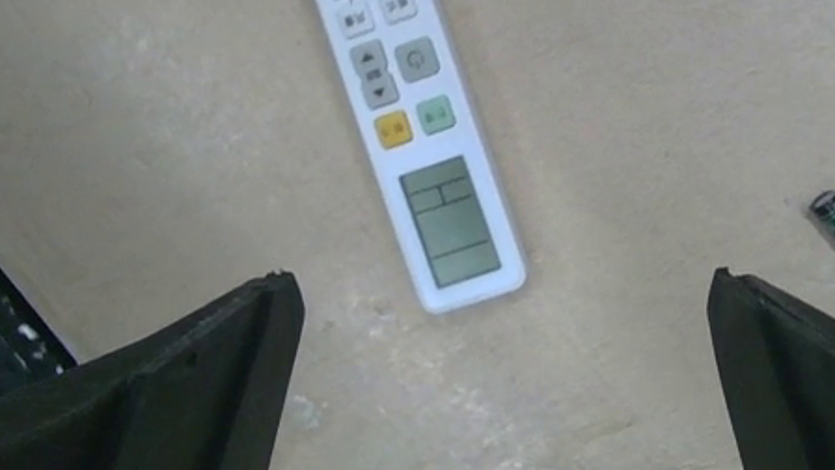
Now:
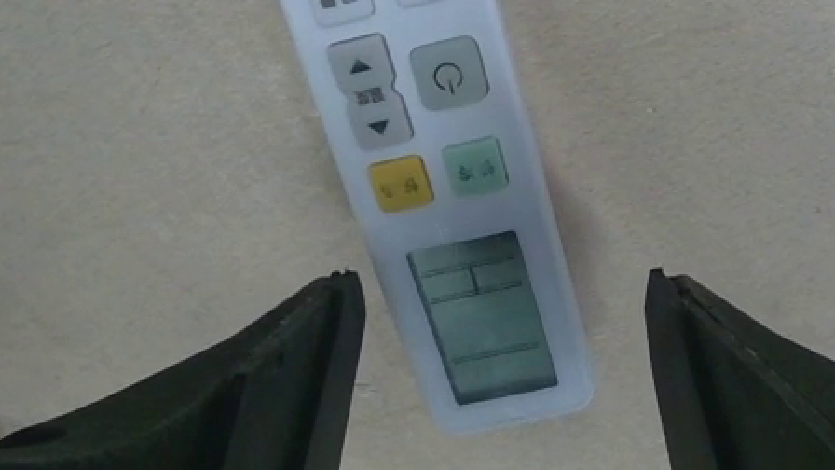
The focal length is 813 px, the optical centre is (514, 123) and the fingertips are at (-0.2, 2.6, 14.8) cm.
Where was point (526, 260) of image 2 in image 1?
[472, 177]
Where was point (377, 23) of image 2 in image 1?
[376, 33]
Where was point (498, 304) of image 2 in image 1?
[458, 212]
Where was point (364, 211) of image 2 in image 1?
[373, 149]
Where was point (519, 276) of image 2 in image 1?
[469, 190]
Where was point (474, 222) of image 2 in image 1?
[438, 151]
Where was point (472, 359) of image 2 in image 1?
[444, 254]
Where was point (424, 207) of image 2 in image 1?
[407, 144]
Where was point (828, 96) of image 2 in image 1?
[657, 75]
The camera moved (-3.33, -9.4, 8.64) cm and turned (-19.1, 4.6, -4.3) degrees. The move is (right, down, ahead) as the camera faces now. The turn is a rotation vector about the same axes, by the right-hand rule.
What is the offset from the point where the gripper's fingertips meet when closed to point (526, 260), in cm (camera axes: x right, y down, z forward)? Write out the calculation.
Match in image 1: (472, 177)
Lens distortion: small
Without the rotation = (472, 177) rotated by (19.1, -4.6, 4.3) degrees = (409, -106)
Shift in y = -106 − 260 = -366 px
Pixels from centre = -106 − 123 = -229 px
Depth = (focal length × move down − pixels from centre × move ahead) ÷ shift = (813 × (-9.4) − (-229) × 8.64) ÷ (-366) = (-7642.2 − (-1978.56)) ÷ (-366) = -5663.64 ÷ (-366) = 15.5 cm
Right of the camera = (x − centre x) × depth ÷ focal length = (526 − 514) × 15.5 ÷ 813 = 0.2 cm
Down from the camera = (y − centre y) × depth ÷ focal length = (260 − 123) × 15.5 ÷ 813 = 2.6 cm
From the fingertips = (right, down, depth) − fingertips = (0.2, 2.6, 15.5) − (-0.2, 2.6, 14.8) = (0.4, 0.0, 0.7) cm
If I closed now, would that point be between the fingertips? yes
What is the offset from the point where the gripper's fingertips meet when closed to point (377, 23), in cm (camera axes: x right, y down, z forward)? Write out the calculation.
Match in image 1: (376, 33)
Lens distortion: small
Without the rotation = (376, 33) rotated by (19.1, -4.6, 4.3) degrees = (308, -282)
Shift in y = -282 − 23 = -305 px
Pixels from centre = -282 − 123 = -405 px
Depth = (focal length × move down − pixels from centre × move ahead) ÷ shift = (813 × (-9.4) − (-405) × 8.64) ÷ (-305) = (-7642.2 − (-3499.2)) ÷ (-305) = -4143 ÷ (-305) = 13.6 cm
Right of the camera = (x − centre x) × depth ÷ focal length = (377 − 514) × 13.6 ÷ 813 = -2.3 cm
Down from the camera = (y − centre y) × depth ÷ focal length = (23 − 123) × 13.6 ÷ 813 = -1.7 cm
From the fingertips = (right, down, depth) − fingertips = (-2.3, -1.7, 13.6) − (-0.2, 2.6, 14.8) = (-2.1, -4.3, -1.2) cm
If I closed now, would that point be between the fingertips? no
